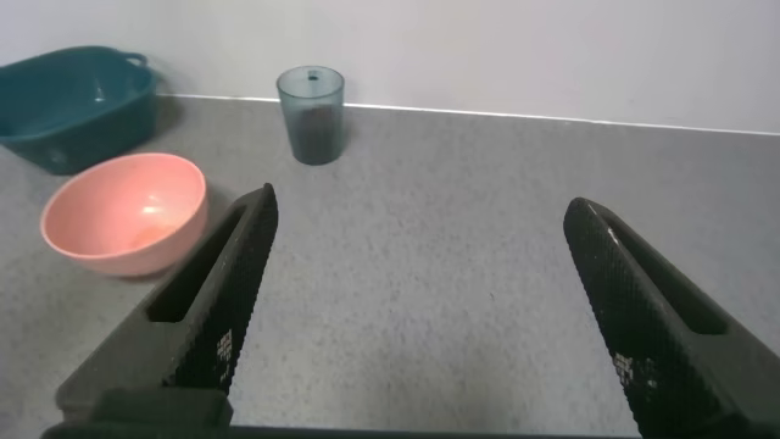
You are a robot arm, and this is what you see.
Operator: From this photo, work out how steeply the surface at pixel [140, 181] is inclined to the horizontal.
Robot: 59°
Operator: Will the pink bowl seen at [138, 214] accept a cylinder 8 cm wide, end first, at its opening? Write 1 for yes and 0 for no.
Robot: 1
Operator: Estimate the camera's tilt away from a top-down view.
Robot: 44°
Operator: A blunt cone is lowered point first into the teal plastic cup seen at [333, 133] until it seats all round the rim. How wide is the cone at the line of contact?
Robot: 10 cm
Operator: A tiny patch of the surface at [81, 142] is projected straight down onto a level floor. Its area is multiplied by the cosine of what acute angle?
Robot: 70°
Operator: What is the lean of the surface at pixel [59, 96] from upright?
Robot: 20°
